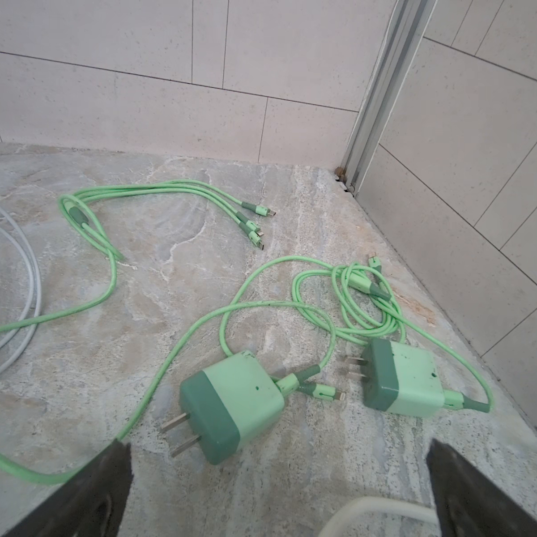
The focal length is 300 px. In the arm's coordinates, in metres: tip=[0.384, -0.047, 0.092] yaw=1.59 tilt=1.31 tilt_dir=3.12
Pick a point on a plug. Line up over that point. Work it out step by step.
Plug: at (231, 398)
Going straight down, the gripper lands at: (242, 529)
Offset right in the picture: about -0.013 m
Offset up in the picture: about 0.047 m
Picture right, in the arm's axes = (cos(yaw), sin(yaw)) = (cos(1.59), sin(1.59)) = (-0.019, 1.000)
Picture up, in the arm's axes = (-sin(yaw), cos(yaw)) = (-1.000, -0.019)
Move = offset right * picture right + offset up * picture up = -0.013 * (-0.019, 1.000) + 0.047 * (-1.000, -0.019) = (-0.047, -0.014) m
Target = tip + move = (0.384, -0.047) + (-0.047, -0.014) = (0.337, -0.061) m
Distance to move = sqrt((-0.047)^2 + (-0.014)^2) = 0.049 m
Lined up already (within 0.02 m)? 0.049 >= 0.02, so no
